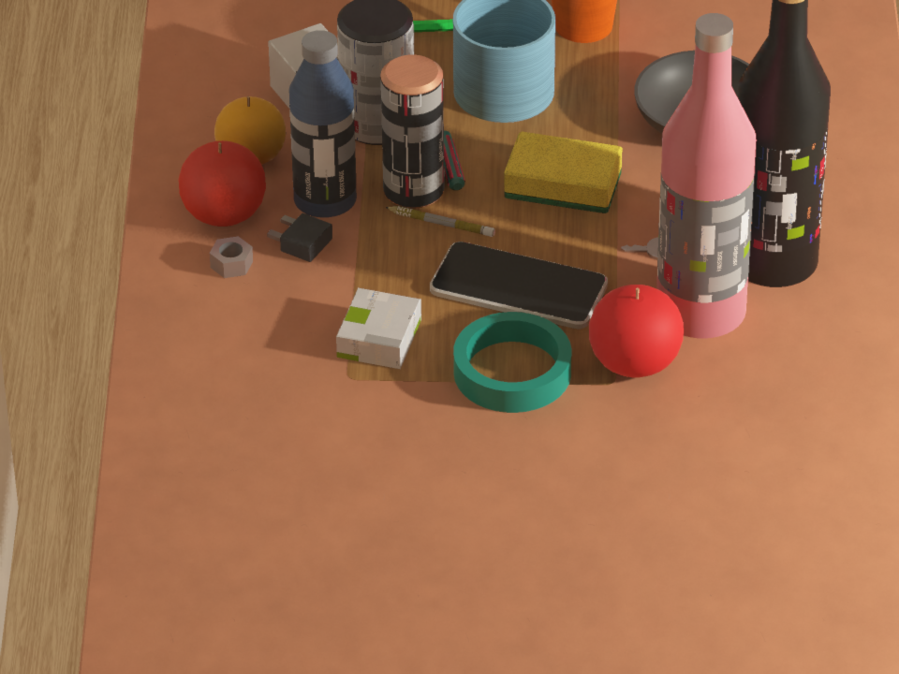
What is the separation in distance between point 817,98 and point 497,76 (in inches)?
14.26

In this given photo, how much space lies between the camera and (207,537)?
313.9 cm

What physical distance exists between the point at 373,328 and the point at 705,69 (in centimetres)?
36.3

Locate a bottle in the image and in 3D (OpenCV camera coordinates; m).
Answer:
[707, 192], at (0.209, -0.117, 3.203)

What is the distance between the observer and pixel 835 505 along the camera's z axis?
124.46 inches

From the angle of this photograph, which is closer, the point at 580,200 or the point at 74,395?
the point at 580,200

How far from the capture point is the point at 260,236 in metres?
3.411

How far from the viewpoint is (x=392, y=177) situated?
11.206ft

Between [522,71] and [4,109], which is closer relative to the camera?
[522,71]

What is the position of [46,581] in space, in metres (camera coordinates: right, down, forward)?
(-0.419, 0.255, 4.119)

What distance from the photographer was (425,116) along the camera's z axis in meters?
3.365

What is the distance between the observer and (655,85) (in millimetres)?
3533

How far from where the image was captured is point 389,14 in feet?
11.290

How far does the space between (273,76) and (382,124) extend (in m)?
0.189

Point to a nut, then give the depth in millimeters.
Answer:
(231, 256), 3390 millimeters

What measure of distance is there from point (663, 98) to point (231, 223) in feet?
1.371

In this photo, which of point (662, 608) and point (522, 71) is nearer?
point (662, 608)

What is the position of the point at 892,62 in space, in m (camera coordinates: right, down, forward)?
(0.401, -0.249, 3.584)

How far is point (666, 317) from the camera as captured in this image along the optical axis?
127.33 inches
